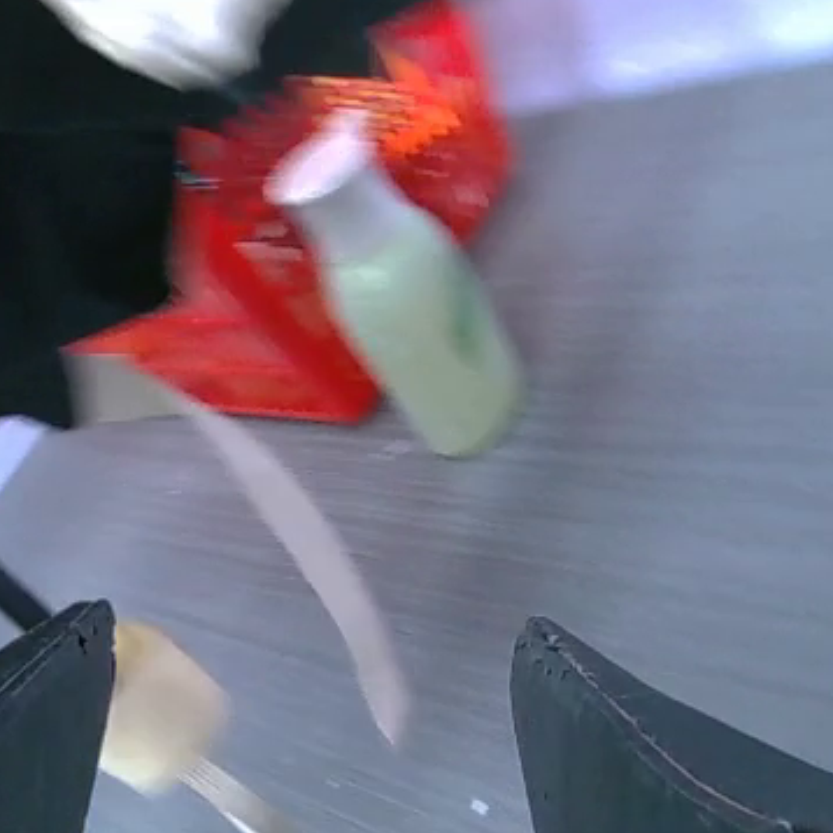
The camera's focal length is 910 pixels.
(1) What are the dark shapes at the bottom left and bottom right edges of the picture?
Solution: They look like the two dark fingers of your own gripper.
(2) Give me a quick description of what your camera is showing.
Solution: The view is blurry and looks onto a grey surface with faint streaks, with the gripper's dark fingers at the bottom. A pale green bottle with a whitish top sits against a red, basket-like container, and a long pale curved strip lies nearby. There is also a blurry cream-coloured object at the lower left and something black at the upper left.
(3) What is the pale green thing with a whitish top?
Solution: A bottle
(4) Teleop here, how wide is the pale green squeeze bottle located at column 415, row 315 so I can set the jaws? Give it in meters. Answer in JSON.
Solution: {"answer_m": 0.073}
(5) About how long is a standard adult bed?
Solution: About 2 metres
